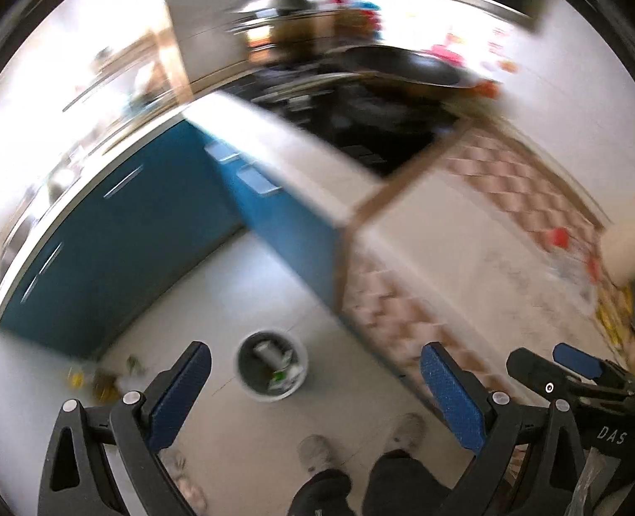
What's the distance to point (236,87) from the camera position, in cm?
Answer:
64.6 centimetres
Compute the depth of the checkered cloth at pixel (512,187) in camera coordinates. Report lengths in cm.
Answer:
41.1 centimetres
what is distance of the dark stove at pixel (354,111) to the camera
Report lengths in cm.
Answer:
50.5 centimetres
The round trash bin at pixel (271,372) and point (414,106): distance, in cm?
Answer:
95.9 centimetres
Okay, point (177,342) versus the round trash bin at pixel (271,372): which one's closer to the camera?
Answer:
the round trash bin at pixel (271,372)
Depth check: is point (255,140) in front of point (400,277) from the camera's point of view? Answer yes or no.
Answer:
no
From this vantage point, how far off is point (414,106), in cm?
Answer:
42.4 centimetres
